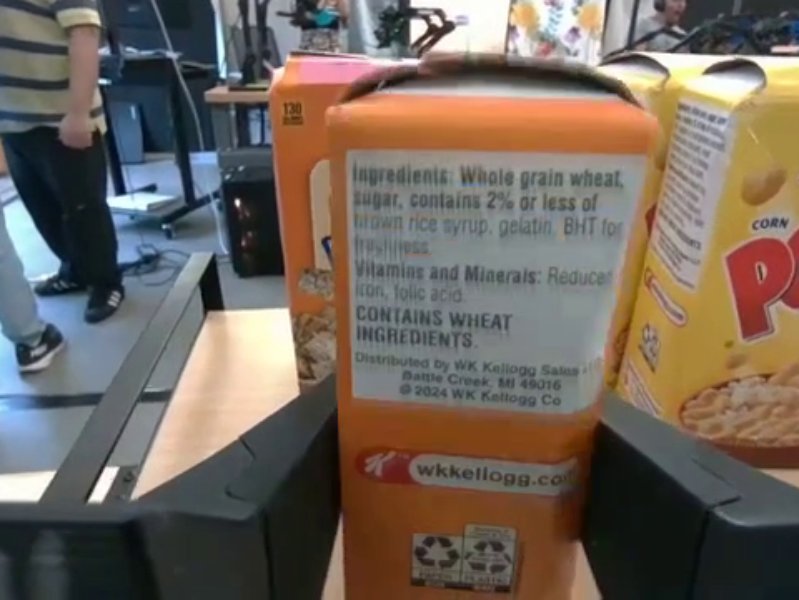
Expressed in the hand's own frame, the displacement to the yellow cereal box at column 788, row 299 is 10.1 cm to the right, 0.4 cm up and 5.1 cm forward.
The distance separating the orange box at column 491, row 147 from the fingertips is 5.9 cm.
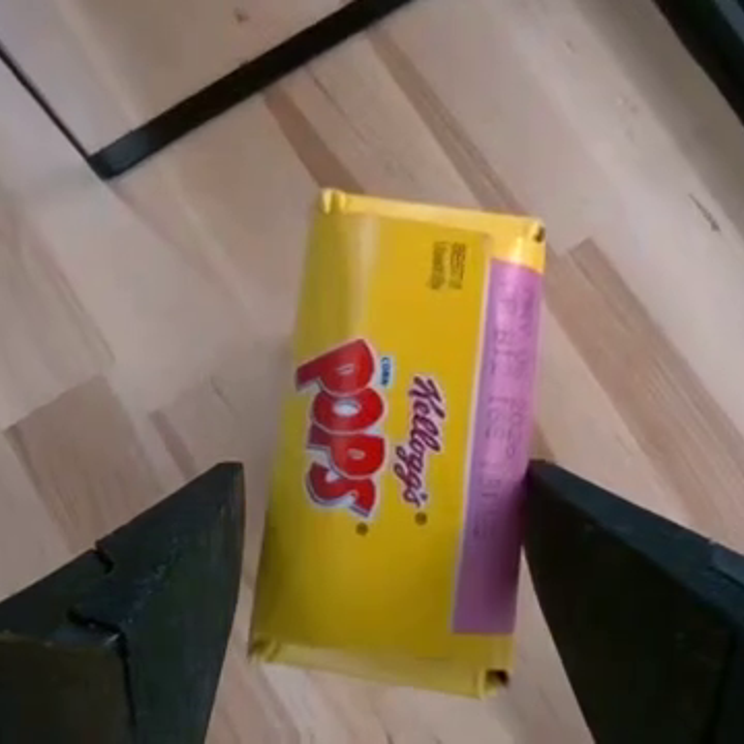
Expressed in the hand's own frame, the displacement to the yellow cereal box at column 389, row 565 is 0.2 cm to the left, 0.4 cm down and 1.6 cm back.
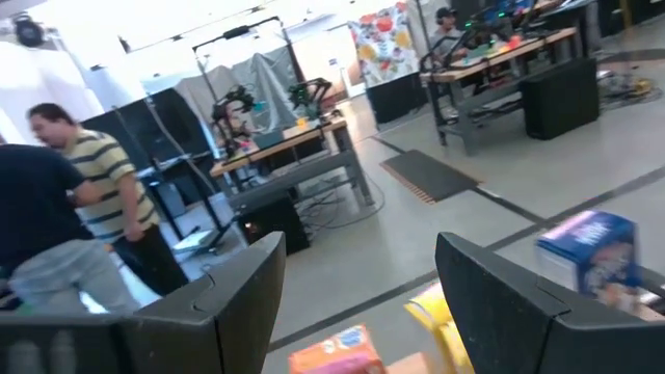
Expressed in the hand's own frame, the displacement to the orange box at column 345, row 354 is 0.2 cm to the left, 16.1 cm down and 11.2 cm forward.
